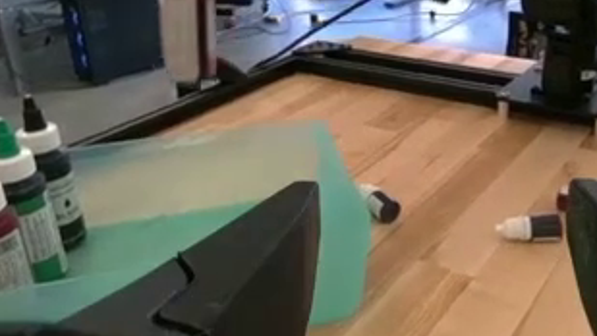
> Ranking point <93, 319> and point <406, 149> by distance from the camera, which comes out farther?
Point <406, 149>.
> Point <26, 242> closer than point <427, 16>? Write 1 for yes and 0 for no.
1
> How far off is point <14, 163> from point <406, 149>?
34.2 cm.
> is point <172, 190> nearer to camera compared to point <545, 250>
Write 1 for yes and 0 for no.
0
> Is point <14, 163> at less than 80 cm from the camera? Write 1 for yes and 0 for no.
1
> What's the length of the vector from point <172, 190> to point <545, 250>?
30.2 cm.
